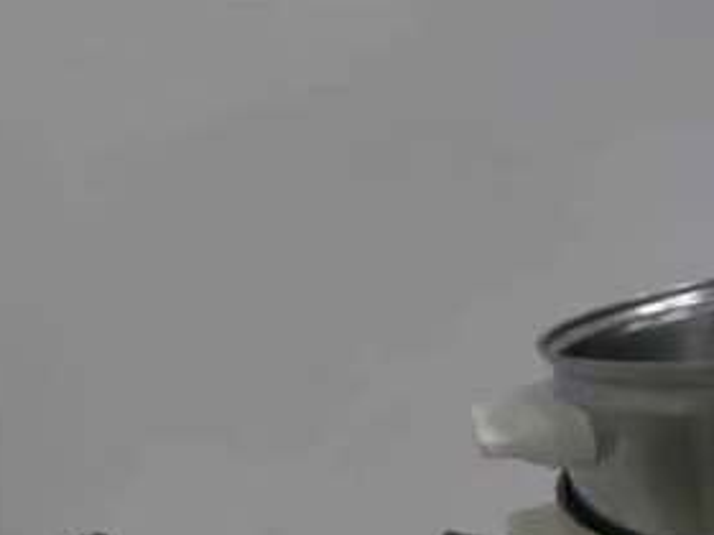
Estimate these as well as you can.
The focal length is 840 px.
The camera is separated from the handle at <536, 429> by 346mm.
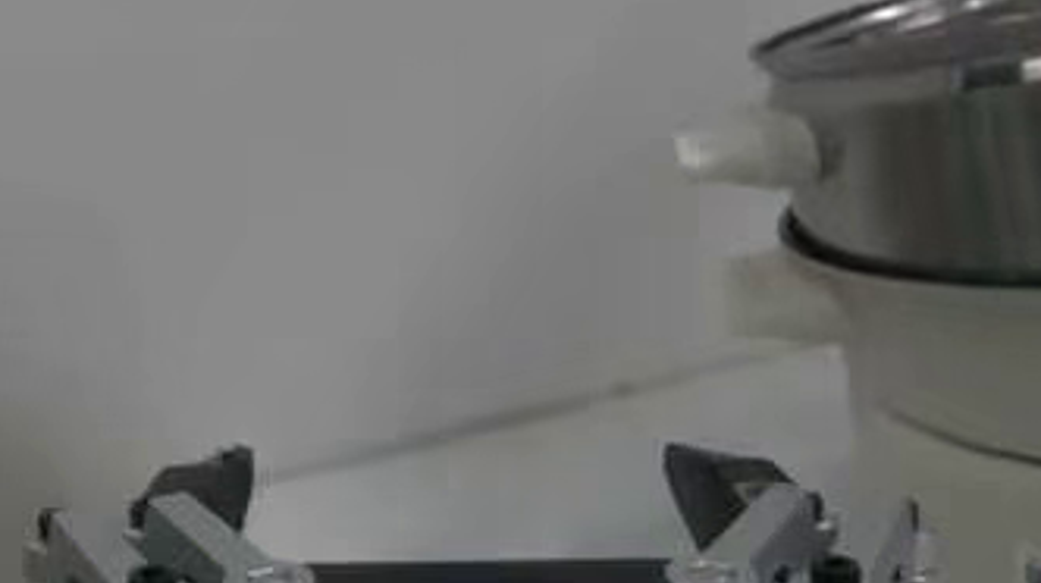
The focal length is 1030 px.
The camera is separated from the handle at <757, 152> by 354mm.
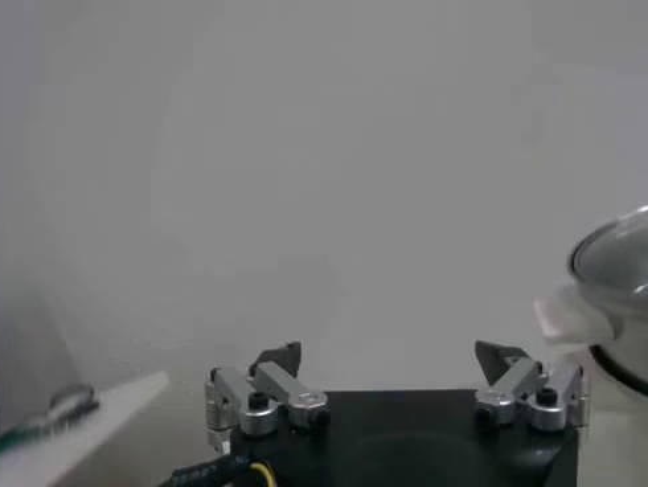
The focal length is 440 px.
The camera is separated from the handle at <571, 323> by 314mm.
